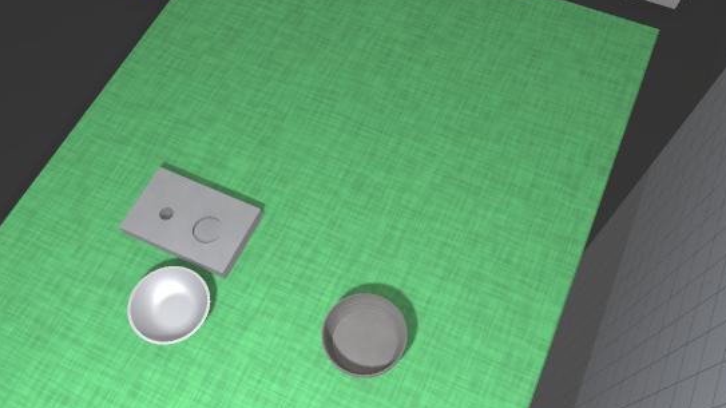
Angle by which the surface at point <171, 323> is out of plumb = 89 deg
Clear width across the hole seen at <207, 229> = 1.3 inches
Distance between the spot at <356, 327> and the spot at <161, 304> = 8.3 inches
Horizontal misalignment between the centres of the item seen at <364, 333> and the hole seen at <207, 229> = 8.3 inches
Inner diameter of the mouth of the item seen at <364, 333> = 3.2 inches
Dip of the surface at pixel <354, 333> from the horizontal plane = 0 deg
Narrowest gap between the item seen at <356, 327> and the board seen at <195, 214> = 4.9 inches
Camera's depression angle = 62 deg
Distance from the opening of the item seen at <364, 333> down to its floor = 1.0 inches
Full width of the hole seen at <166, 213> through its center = 0.6 inches
